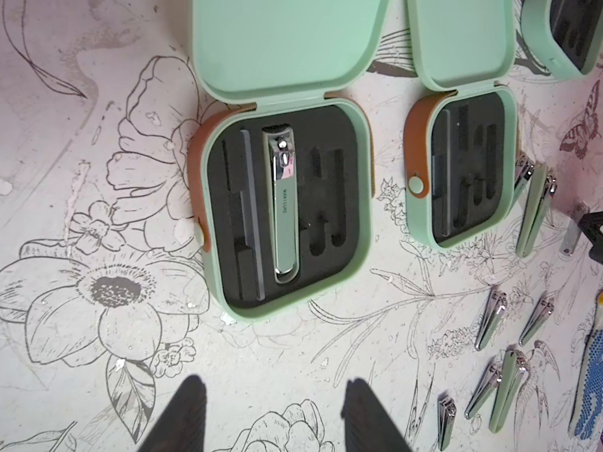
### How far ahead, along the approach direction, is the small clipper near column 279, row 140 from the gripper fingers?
approximately 13 cm

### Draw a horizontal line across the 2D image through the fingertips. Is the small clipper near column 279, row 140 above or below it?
above

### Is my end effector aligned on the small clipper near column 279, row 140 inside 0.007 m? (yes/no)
no

